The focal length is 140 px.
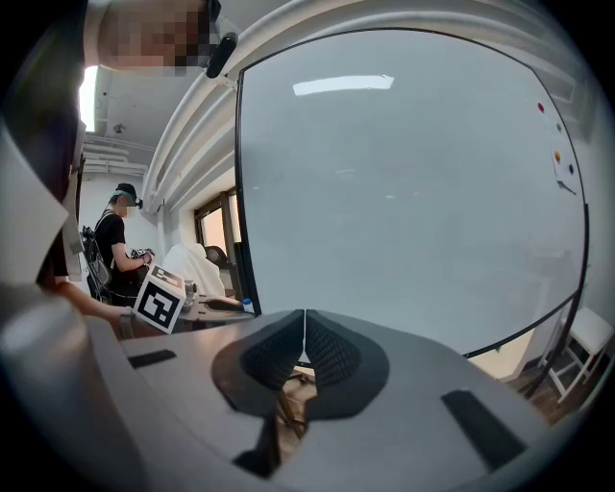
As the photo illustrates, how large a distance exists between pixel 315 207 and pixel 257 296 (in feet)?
0.790

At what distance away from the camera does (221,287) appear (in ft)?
2.807

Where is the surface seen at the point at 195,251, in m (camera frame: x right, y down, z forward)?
(-0.727, 0.056, 0.798)

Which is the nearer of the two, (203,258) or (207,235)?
(203,258)

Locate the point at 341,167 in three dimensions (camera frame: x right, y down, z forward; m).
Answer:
(0.059, -0.132, 0.236)

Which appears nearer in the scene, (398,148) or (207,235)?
(398,148)

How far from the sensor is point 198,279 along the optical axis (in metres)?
0.746

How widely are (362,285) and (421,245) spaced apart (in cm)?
12.3

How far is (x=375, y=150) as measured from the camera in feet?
0.702

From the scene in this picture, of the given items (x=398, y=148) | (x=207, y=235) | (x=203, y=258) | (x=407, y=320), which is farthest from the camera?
(x=207, y=235)

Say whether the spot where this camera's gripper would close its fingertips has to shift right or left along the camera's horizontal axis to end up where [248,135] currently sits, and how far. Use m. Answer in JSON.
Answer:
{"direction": "left", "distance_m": 0.137}

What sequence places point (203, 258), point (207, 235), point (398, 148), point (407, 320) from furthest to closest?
point (207, 235)
point (203, 258)
point (407, 320)
point (398, 148)

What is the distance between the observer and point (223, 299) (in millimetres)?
255

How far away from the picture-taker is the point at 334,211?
24.8 cm

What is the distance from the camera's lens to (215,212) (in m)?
1.740

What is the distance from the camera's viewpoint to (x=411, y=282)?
0.217 metres

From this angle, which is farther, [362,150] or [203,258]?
[203,258]

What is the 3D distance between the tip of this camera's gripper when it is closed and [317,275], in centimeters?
16.5

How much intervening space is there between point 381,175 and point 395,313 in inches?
9.79

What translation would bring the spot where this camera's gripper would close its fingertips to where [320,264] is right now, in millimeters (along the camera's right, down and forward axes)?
(30, -12, 159)

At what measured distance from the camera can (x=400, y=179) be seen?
0.208m

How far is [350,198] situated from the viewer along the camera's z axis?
9.34 inches

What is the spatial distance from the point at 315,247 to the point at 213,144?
4.611ft

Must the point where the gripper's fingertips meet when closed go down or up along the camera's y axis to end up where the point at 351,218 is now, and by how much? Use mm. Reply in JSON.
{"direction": "up", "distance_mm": 94}

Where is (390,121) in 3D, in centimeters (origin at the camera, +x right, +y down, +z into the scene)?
(15.0, -22.1, 19.7)

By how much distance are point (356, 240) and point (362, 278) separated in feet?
0.222

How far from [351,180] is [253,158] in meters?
0.222
